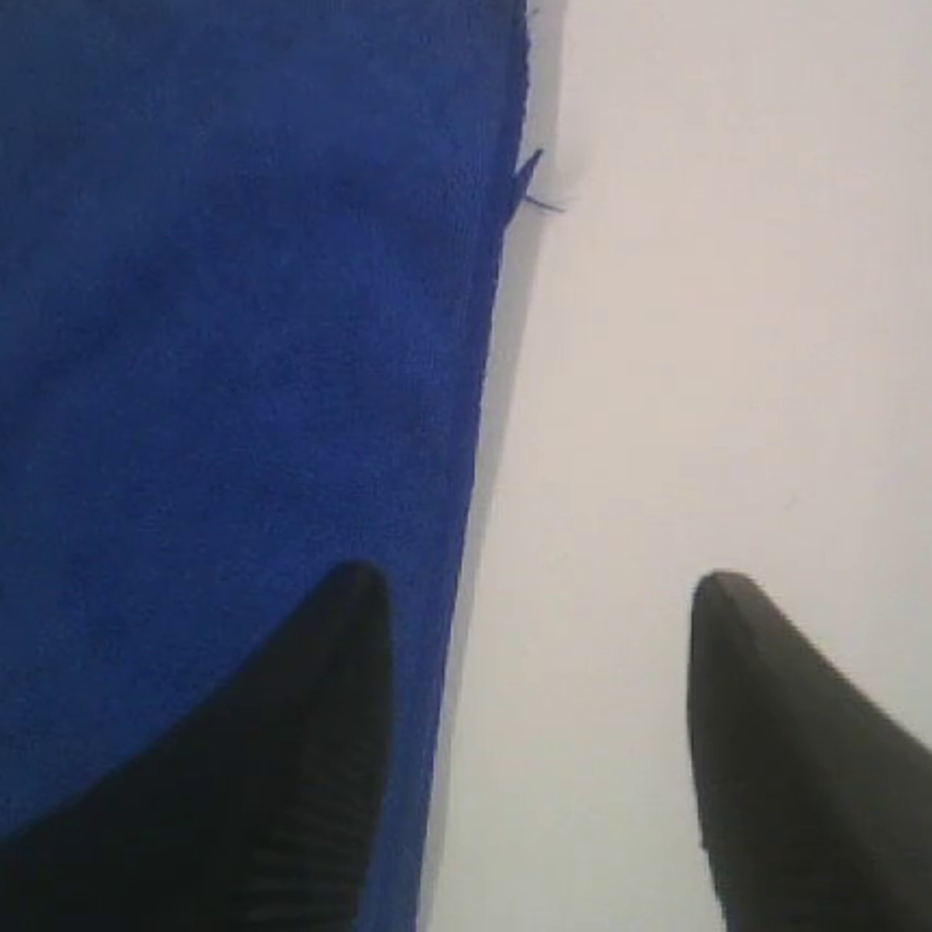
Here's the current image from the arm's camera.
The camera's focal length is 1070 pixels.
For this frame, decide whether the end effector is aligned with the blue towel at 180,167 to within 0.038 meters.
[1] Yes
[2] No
2
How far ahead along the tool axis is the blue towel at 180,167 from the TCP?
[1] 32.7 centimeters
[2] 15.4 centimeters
2
